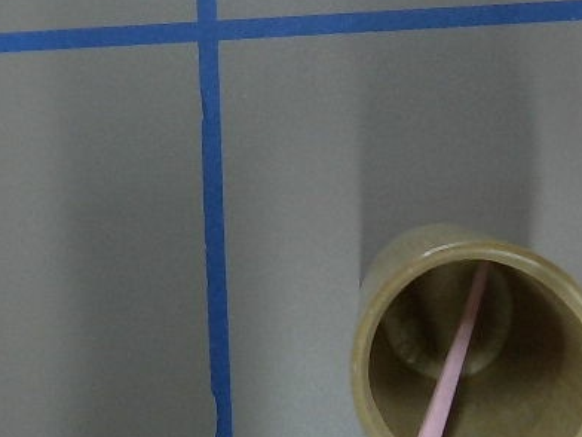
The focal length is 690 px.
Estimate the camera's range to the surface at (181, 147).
approximately 0.350 m

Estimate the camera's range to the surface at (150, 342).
approximately 0.356 m

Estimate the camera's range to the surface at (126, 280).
approximately 0.356 m

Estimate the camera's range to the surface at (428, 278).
approximately 0.326 m

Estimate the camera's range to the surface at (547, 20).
approximately 0.320 m

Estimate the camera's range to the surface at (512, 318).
approximately 0.319 m

